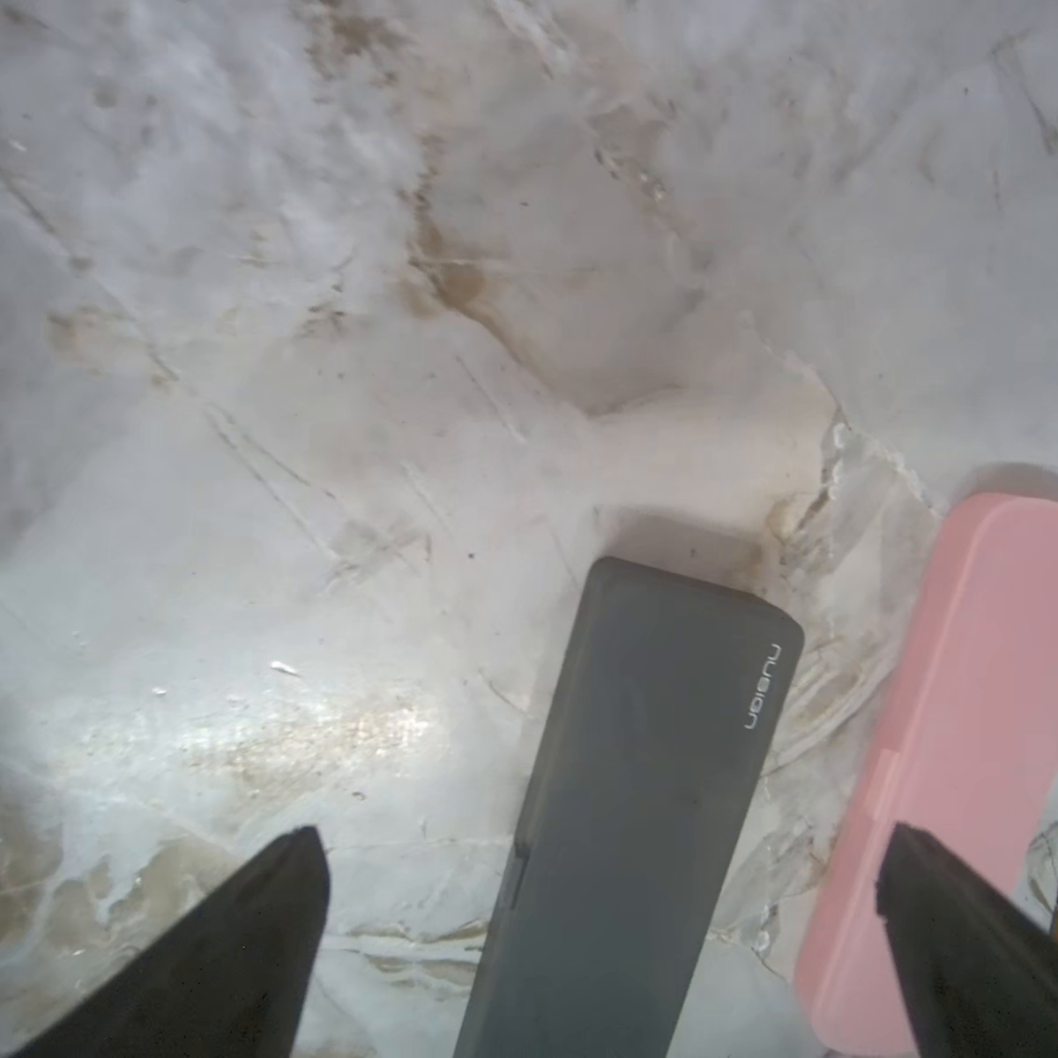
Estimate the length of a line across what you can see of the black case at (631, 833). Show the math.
Real size ≈ 7.1 cm
Opposite edges: (524, 803), (729, 862)
Size in pixels = √((729 - 524)² + (862 - 803)²) = 213 px
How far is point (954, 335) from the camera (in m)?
0.21
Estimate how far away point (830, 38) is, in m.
0.18
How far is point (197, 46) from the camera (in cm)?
14.6
